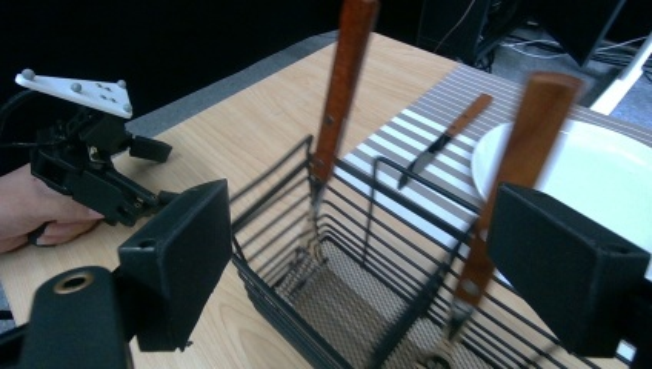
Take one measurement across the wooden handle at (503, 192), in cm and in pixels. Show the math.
Actual size: about 9.7 cm
Endpoints: (455, 295), (559, 74)
Size in pixels = sqrt((559 - 455)^2 + (295 - 74)^2) = 244 px
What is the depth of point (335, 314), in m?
0.26
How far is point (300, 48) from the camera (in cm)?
166.2
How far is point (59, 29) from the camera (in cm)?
90.9
